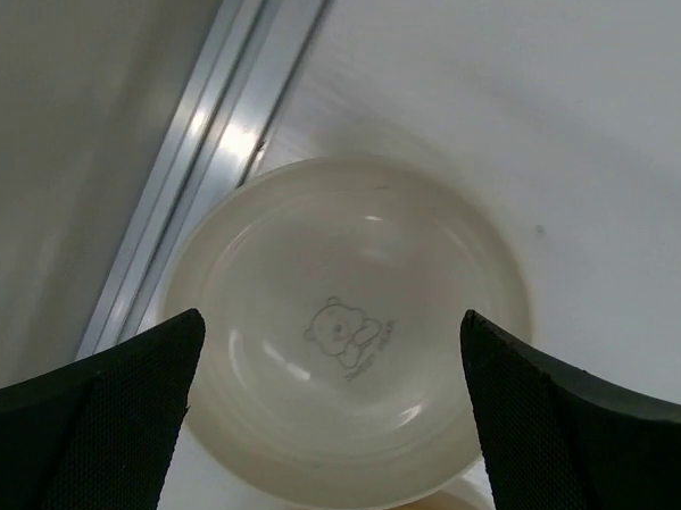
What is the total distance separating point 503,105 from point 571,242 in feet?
0.28

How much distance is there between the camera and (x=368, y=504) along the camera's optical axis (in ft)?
0.84

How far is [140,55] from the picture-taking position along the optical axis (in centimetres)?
21.5

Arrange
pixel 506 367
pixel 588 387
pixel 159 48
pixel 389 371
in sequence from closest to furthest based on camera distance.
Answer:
pixel 588 387 < pixel 506 367 < pixel 159 48 < pixel 389 371

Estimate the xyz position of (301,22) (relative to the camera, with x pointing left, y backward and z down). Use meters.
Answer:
(0.020, -0.232, -0.120)

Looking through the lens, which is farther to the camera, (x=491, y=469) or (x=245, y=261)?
(x=245, y=261)

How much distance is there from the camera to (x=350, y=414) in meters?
0.27

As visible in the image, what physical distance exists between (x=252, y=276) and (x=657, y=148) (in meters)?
0.23

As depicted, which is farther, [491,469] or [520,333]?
[520,333]

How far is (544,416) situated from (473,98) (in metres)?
0.19

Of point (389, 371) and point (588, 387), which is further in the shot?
point (389, 371)

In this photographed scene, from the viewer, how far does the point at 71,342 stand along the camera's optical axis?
271mm

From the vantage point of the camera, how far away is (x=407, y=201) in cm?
24.3

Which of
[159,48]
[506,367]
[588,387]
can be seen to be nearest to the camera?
[588,387]

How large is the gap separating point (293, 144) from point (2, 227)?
0.463ft

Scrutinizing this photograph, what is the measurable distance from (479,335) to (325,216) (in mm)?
137

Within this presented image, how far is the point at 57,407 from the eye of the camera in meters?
0.07

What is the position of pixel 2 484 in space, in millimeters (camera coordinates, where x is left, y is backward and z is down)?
(49, -64, 33)

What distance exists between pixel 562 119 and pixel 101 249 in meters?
0.27

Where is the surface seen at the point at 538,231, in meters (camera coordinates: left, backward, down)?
(-0.111, -0.248, -0.013)

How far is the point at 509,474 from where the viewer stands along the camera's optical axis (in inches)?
3.90

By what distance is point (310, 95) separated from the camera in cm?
23.6

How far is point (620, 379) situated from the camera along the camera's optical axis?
0.862ft
